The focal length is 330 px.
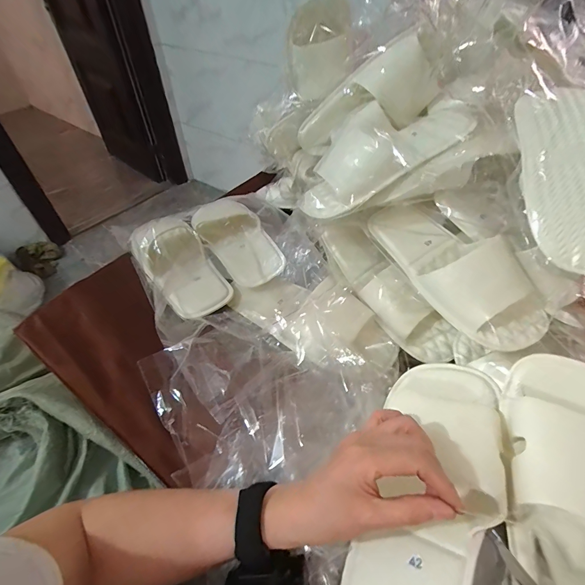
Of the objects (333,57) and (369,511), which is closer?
(369,511)

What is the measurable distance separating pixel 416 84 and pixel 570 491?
1.666 ft

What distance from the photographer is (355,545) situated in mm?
297

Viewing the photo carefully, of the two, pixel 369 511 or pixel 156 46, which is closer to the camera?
pixel 369 511

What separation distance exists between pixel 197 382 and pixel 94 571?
0.169m

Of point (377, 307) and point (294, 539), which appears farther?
point (377, 307)

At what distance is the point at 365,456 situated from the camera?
24.3 cm

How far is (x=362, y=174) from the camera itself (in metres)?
0.393

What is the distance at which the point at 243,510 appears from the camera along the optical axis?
275 mm

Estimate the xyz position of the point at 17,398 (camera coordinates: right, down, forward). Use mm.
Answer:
(-537, 207, 637)

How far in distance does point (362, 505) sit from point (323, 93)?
54.6 centimetres

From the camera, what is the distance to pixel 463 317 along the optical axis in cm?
35.9

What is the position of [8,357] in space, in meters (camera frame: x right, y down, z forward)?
(-0.641, 0.146, 0.738)

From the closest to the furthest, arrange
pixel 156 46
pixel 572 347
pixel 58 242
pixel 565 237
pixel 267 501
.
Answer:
pixel 267 501
pixel 565 237
pixel 572 347
pixel 58 242
pixel 156 46

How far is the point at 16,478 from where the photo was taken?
64.2 cm

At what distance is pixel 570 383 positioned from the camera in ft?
1.025

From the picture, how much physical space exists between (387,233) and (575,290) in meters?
0.211

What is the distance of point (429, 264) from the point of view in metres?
0.402

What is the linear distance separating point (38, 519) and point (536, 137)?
23.75 inches

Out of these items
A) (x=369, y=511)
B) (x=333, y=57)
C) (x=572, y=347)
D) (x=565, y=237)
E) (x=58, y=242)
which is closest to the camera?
(x=369, y=511)

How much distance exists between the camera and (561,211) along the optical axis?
31.9cm

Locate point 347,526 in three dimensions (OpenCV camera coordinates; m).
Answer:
(0.040, 0.172, 0.239)

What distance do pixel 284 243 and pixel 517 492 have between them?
416 mm
